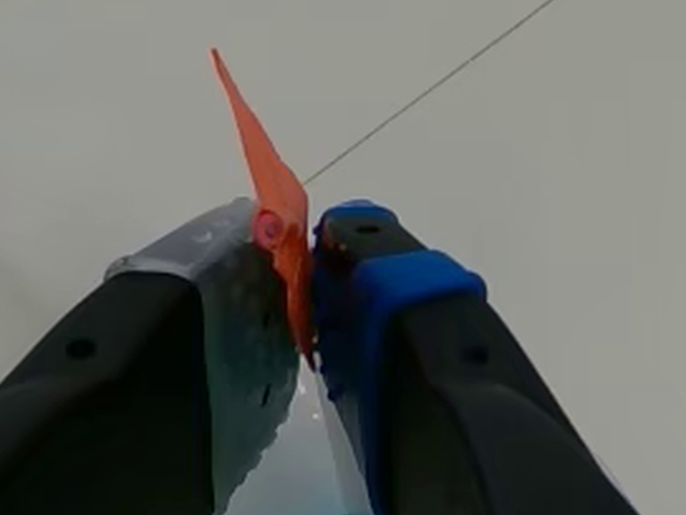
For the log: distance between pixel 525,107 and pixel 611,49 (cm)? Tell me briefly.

Just about 4.0 cm.

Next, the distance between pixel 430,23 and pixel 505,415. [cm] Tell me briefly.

Close to 28.9 cm.

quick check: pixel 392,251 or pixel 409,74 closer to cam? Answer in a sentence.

It's pixel 392,251.

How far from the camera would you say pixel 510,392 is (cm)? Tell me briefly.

8.4 cm from the camera.

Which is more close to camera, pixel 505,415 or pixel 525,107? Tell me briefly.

Pixel 505,415, I think.

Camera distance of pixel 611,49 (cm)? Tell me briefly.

Somewhere near 33.7 cm.

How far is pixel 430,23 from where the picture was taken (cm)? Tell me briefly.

Maybe 35.1 cm.

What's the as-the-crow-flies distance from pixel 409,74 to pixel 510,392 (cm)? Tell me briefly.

About 26.7 cm.

